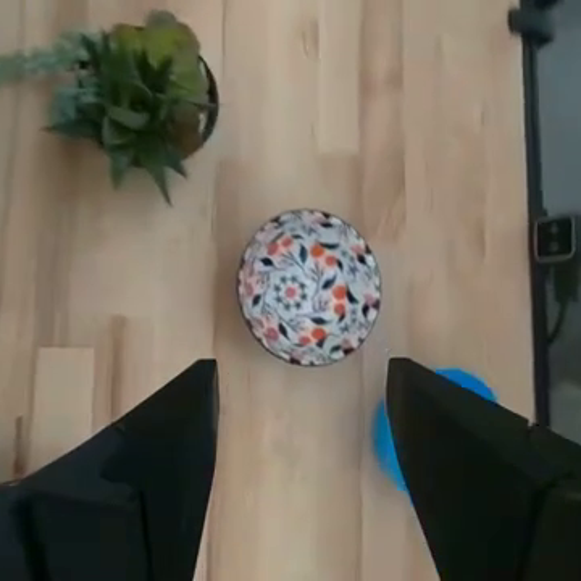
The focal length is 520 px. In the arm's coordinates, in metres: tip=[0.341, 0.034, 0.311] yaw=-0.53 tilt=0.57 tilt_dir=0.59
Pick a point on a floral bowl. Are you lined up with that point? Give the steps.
Floral bowl: at (307, 289)
Going straight down, the gripper lands at: (165, 383)
Offset right in the image ≈ 0.118 m
Offset up in the image ≈ 0.079 m
Image right, in the arm's axes = (cos(yaw), sin(yaw)) = (cos(-0.53), sin(-0.53)) = (0.863, -0.506)
Image up, in the arm's axes = (-sin(yaw), cos(yaw)) = (0.506, 0.863)
Move = offset right × image right + offset up × image up = 0.118 × (0.863, -0.506) + 0.079 × (0.506, 0.863) = (0.142, 0.008) m
Target = tip + move = (0.341, 0.034) + (0.142, 0.008) = (0.483, 0.042) m
Length of the move = √(0.142² + 0.008²) = 0.142 m
Lined up (within 0.02 m)? 0.142 ≥ 0.02, so no
